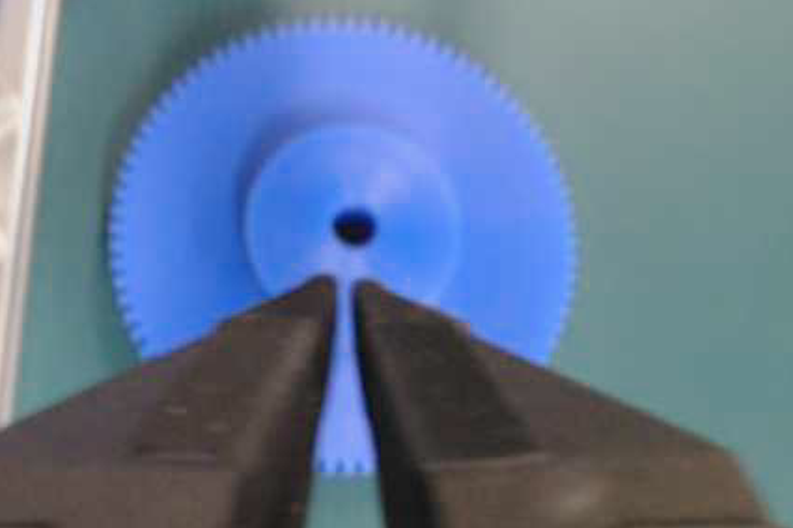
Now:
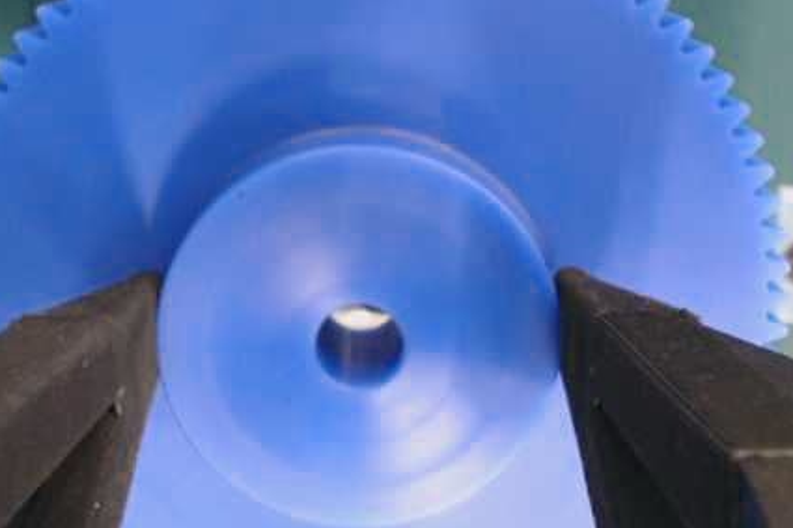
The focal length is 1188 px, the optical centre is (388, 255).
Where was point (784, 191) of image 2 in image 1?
hidden
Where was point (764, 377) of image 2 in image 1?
on the gripper
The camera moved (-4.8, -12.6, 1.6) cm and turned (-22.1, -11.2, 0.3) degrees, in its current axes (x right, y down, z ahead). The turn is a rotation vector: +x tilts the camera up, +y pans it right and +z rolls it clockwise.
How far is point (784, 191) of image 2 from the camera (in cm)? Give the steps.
Match in image 1: hidden, so can't triangulate
Depth ≈ 27.0 cm
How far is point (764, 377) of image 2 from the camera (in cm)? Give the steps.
Match in image 1: it moves with the camera, so can't triangulate
Depth ≈ 11.4 cm
